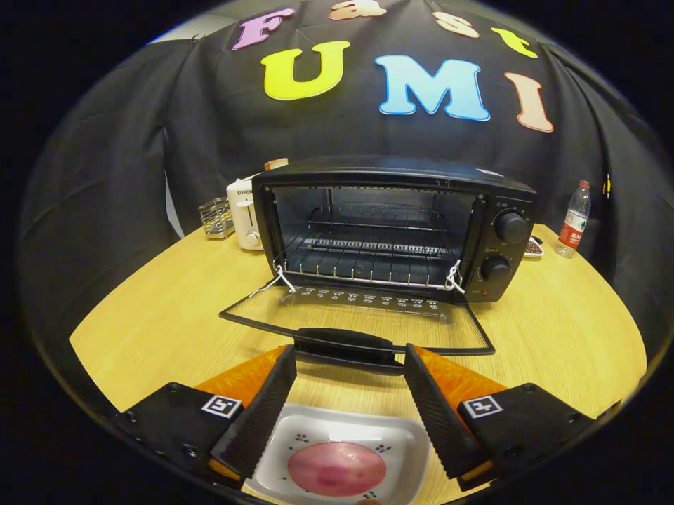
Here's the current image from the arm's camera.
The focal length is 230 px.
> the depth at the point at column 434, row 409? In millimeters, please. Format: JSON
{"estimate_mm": 71}
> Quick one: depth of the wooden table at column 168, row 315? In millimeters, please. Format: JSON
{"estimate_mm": 301}
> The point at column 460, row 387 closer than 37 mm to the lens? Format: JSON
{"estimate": false}
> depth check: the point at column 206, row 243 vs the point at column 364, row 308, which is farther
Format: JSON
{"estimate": "point at column 206, row 243"}
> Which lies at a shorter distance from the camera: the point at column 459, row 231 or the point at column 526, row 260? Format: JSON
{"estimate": "point at column 459, row 231"}
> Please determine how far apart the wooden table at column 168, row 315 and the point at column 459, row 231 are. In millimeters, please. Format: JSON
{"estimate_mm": 477}
